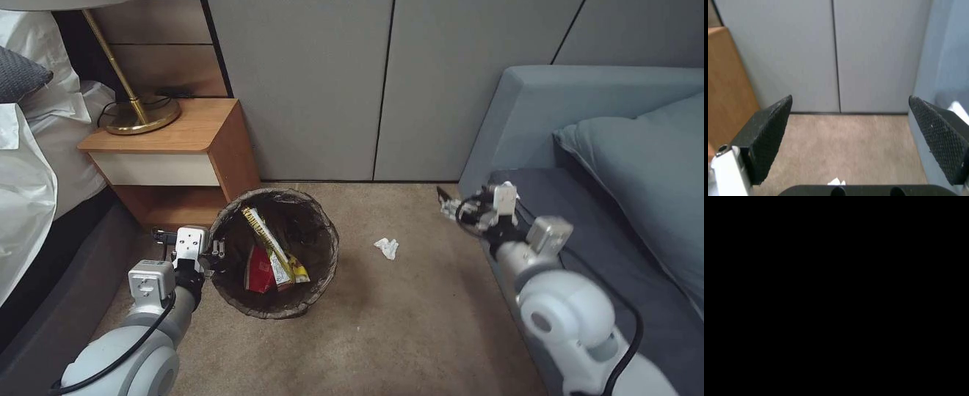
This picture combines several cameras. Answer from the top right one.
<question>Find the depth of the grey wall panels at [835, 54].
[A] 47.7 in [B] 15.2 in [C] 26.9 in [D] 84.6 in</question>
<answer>C</answer>
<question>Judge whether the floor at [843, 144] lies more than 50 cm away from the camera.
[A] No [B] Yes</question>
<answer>B</answer>
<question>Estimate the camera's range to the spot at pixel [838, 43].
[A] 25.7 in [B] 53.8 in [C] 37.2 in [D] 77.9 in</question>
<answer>A</answer>
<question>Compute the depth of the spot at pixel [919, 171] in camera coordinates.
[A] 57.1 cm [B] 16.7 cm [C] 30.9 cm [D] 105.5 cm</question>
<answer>A</answer>
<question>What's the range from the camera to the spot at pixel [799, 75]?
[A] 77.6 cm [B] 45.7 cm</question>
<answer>A</answer>
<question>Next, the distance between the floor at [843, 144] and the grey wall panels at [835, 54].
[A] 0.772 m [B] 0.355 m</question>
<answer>B</answer>
